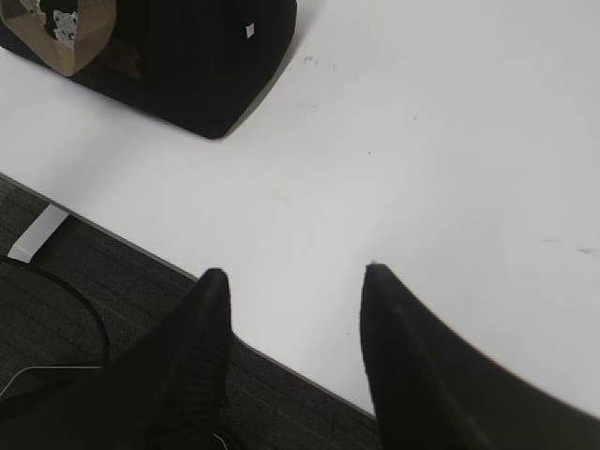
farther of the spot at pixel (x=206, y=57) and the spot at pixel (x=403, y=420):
the spot at pixel (x=206, y=57)
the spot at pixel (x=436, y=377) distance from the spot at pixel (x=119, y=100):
391 mm
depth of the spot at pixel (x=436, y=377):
72 mm
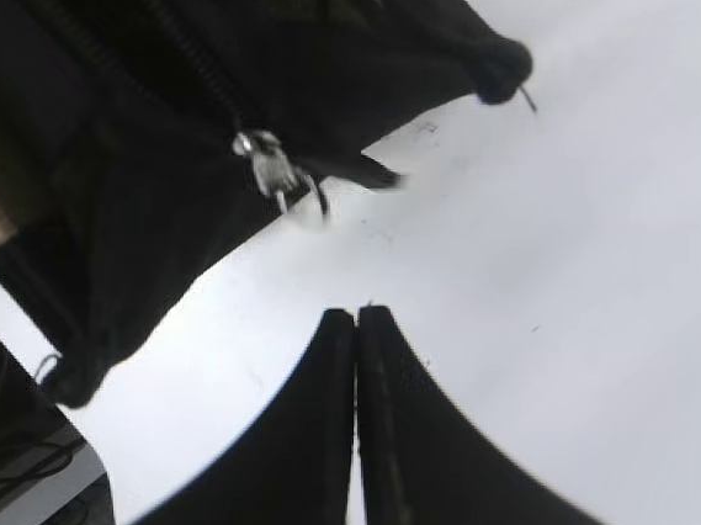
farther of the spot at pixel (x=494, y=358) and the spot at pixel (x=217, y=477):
the spot at pixel (x=494, y=358)
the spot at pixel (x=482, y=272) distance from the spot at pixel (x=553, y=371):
65 mm
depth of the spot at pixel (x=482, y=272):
308 mm
